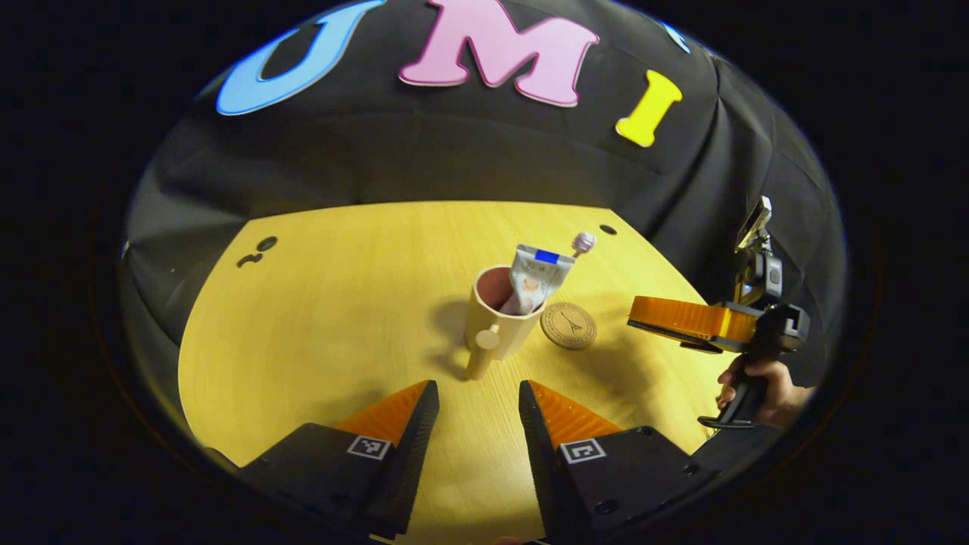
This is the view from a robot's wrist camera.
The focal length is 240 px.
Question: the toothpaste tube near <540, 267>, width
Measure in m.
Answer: 0.043 metres

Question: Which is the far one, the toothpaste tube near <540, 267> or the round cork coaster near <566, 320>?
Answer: The round cork coaster

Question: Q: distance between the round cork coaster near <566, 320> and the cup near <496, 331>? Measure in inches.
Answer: 7.0 inches

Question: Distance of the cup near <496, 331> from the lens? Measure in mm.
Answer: 216 millimetres

